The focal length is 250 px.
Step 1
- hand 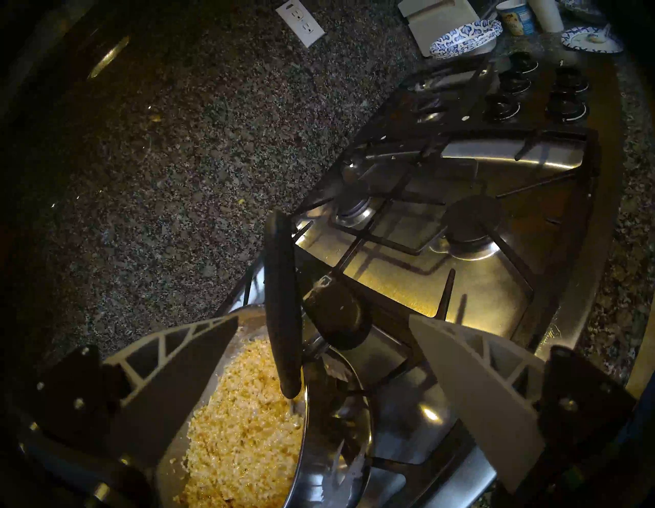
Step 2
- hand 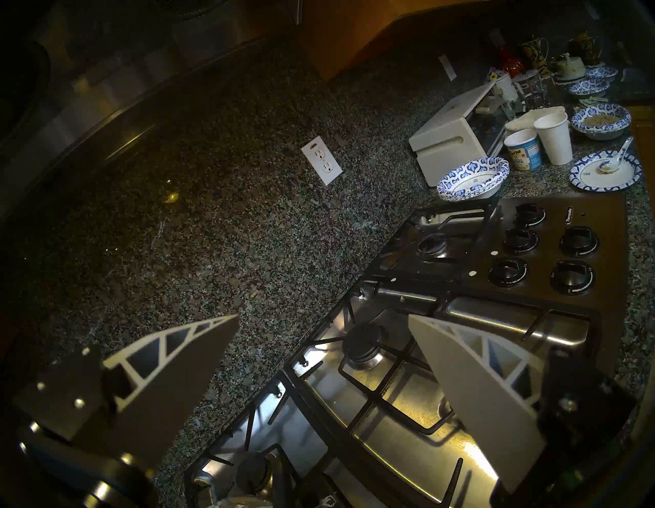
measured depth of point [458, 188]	630 millimetres
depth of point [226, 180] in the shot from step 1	522 millimetres
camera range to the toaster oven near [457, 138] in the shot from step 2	655 millimetres
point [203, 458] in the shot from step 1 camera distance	201 millimetres
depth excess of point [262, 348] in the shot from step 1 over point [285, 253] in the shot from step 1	162 millimetres
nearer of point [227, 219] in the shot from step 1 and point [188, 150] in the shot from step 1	point [188, 150] in the shot from step 1
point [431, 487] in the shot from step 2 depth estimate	234 millimetres
